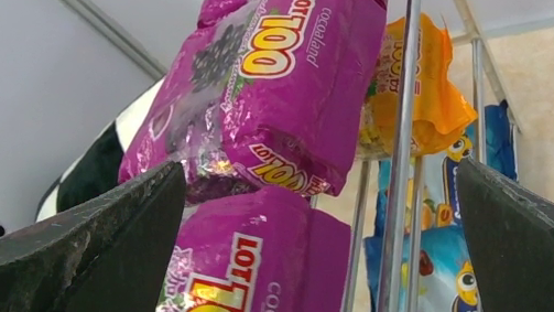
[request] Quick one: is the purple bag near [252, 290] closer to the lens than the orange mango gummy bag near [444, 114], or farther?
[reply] Closer
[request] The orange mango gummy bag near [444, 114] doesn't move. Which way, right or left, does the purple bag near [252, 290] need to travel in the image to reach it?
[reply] Right
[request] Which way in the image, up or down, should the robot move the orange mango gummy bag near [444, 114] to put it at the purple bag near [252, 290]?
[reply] Down
